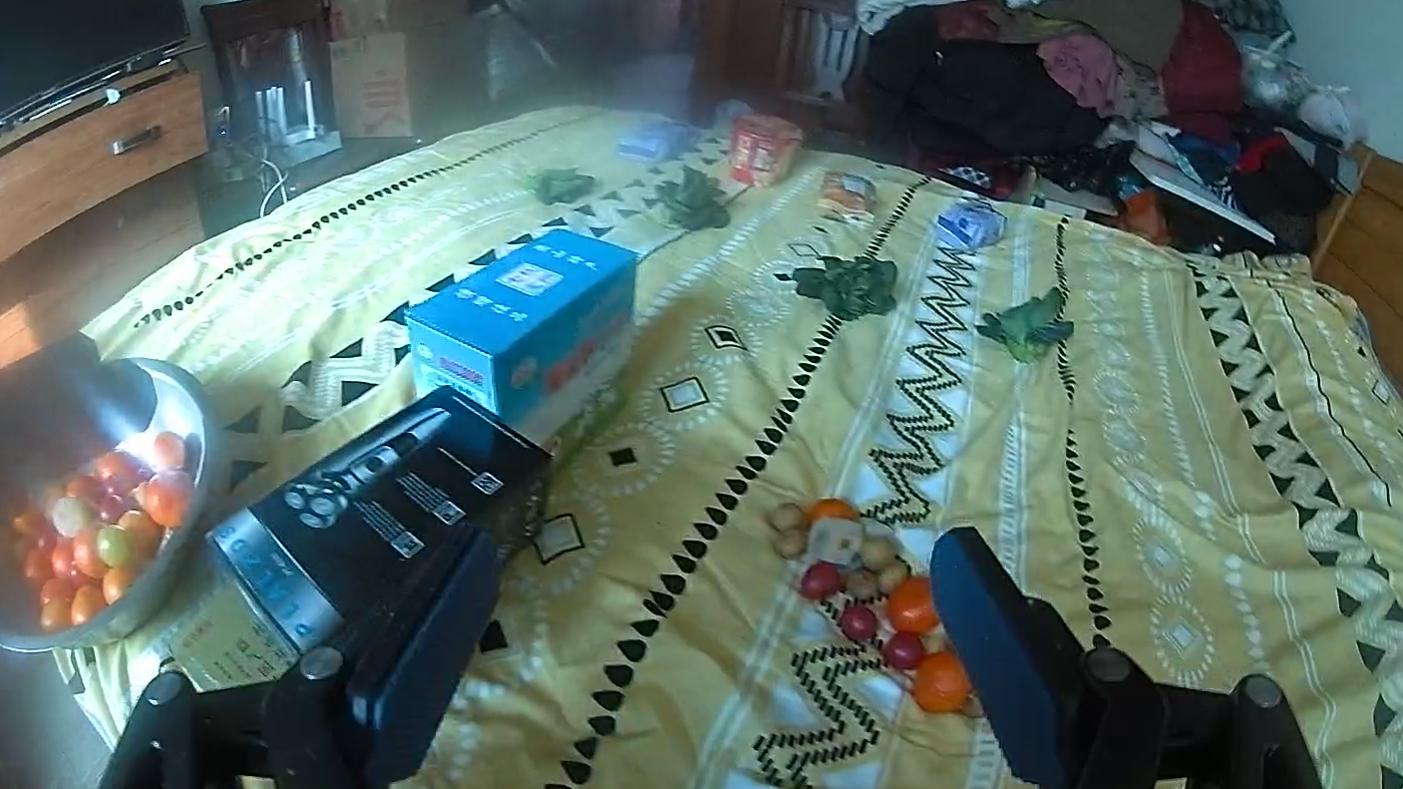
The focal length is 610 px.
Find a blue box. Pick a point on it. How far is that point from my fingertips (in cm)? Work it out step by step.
Where the fingertips would meet: at (707, 549), depth ≈ 12.9 cm
Blue box: at (526, 316), depth ≈ 36.8 cm
Forward = object depth − fingertip depth = 36.8 − 12.9 = 23.9 cm
Right of the fingertips ≈ -11.0 cm
Down from the fingertips ≈ -7.6 cm
Distance = √(forward² + right² + down²) = √(23.9² + (-11.0)² + (-7.6)²) = 27.4 cm
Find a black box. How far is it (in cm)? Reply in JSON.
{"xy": [387, 516], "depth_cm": 27.2}
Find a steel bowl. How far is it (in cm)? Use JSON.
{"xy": [182, 396], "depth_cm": 34.7}
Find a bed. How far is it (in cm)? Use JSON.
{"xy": [1165, 446], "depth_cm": 55.2}
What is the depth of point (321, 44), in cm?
138.1
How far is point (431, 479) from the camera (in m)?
0.30
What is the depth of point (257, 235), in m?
0.69
